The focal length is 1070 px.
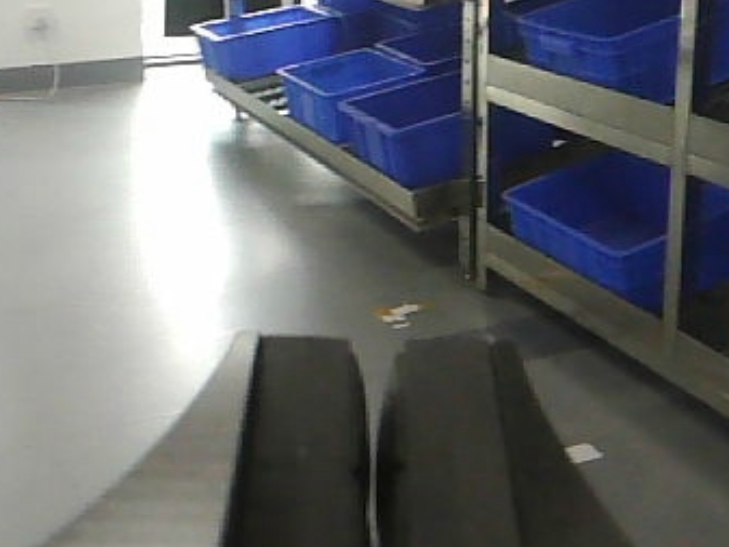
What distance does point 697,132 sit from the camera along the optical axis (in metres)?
1.79

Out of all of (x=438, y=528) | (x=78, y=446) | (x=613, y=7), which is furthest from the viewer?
(x=613, y=7)

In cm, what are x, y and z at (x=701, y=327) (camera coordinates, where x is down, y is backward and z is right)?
(9.7, -200.6, 62.0)

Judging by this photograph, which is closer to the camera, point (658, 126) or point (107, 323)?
point (658, 126)

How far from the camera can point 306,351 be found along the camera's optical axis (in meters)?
0.12

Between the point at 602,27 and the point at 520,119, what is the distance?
0.30m

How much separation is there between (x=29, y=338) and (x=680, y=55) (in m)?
1.40

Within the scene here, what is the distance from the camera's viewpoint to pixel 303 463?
9.6 centimetres

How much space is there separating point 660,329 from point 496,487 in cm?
202.9

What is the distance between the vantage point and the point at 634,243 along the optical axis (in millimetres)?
2328

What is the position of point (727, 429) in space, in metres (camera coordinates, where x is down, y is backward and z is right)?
(0.284, -2.038, 0.671)

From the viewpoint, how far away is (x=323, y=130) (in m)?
3.09

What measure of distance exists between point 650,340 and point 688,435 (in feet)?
0.60

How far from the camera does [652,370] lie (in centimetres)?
223.8

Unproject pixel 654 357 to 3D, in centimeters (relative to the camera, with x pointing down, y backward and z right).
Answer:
(15.7, -206.1, 54.6)

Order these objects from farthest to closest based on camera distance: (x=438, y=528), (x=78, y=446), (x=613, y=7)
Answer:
(x=613, y=7) → (x=78, y=446) → (x=438, y=528)

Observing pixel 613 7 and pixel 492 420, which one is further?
pixel 613 7

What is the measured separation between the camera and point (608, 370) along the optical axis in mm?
2242

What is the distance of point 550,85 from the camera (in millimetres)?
2141

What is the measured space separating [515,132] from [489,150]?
0.09 m

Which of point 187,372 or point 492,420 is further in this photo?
point 187,372

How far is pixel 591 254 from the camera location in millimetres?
2153

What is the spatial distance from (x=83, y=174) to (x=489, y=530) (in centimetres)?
350.7
